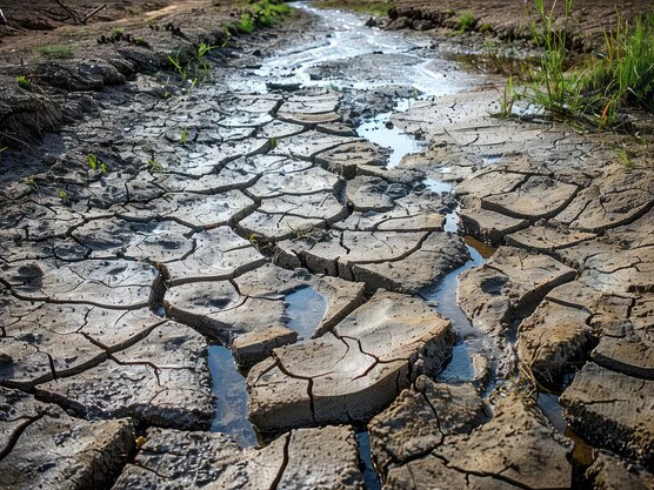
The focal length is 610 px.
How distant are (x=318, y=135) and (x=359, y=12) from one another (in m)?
8.54

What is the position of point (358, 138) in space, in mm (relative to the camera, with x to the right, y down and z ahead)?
(250, -856, 4902)

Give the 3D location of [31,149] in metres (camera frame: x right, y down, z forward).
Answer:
(-2.14, -0.69, 4.49)

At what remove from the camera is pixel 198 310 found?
9.49 ft

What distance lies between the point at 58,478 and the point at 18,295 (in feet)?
3.99

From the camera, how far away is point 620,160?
3.90 meters

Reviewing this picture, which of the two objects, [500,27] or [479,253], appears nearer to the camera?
[479,253]

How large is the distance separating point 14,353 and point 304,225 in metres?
1.63

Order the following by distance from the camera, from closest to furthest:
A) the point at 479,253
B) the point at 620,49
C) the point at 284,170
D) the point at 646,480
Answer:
the point at 646,480 → the point at 479,253 → the point at 284,170 → the point at 620,49

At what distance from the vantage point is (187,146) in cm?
480

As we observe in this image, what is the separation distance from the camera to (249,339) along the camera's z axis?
2667 mm

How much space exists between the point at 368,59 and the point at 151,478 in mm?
6592

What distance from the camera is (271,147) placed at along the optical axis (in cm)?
478

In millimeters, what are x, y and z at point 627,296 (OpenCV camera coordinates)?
(1311, 226, 2644)

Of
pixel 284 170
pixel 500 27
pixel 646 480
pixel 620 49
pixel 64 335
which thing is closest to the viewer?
pixel 646 480

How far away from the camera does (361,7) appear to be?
506 inches

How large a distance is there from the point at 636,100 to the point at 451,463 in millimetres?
4053

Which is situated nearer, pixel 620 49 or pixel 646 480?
pixel 646 480

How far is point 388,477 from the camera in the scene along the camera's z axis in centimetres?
197

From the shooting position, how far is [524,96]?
4973 mm

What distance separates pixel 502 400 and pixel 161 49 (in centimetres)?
632

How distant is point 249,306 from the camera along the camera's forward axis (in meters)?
2.92

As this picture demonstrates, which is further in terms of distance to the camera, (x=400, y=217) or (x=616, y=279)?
(x=400, y=217)
